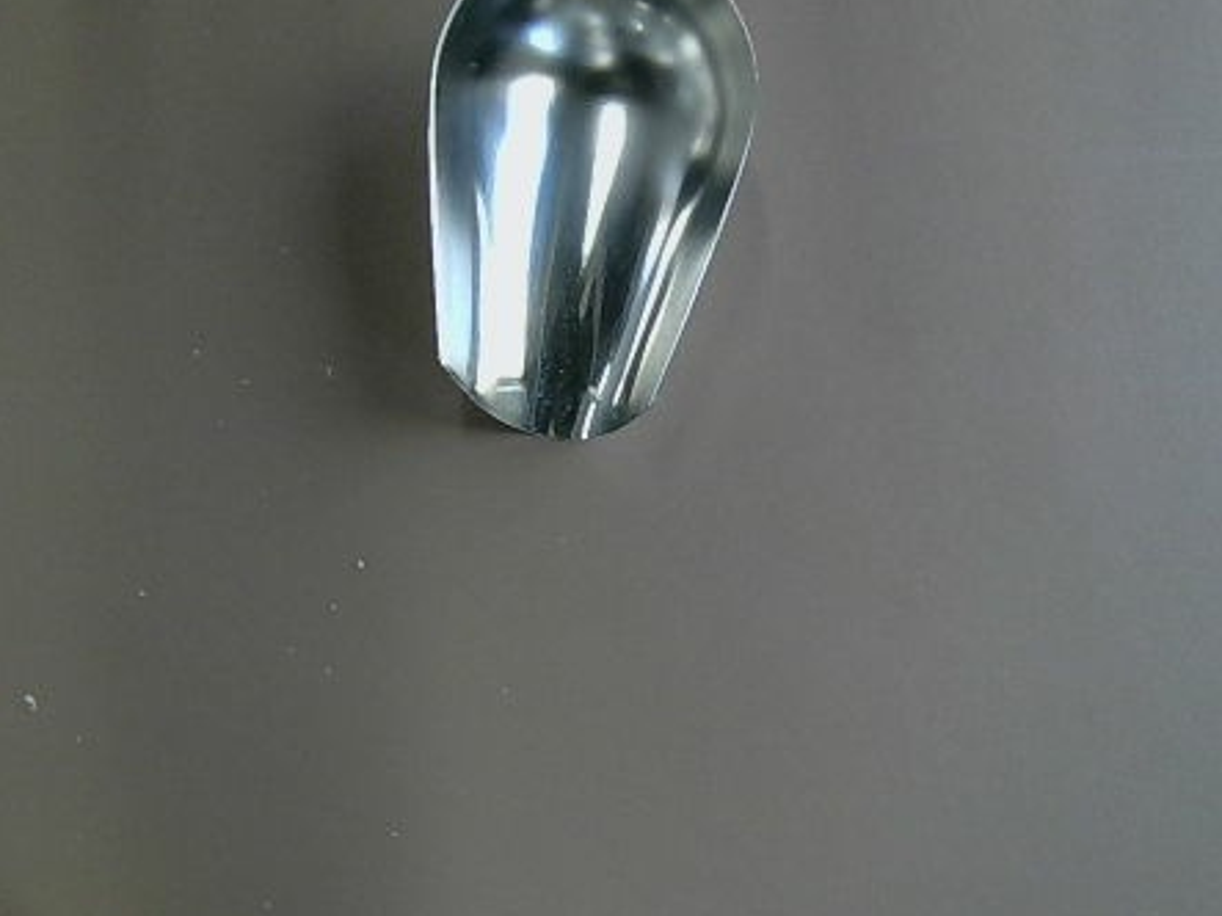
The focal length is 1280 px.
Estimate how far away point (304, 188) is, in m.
0.41
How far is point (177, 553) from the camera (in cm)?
40.8
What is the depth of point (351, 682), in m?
0.41
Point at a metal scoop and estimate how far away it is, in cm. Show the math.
Pixel: (594, 78)
Edges: (431, 186), (735, 186)
Apparent span = 735 - 431 = 304 px
Actual span ≈ 9.1 cm
Depth = focal length · actual span / apparent span = 1280 · 9.1 / 304 = 38.3 cm
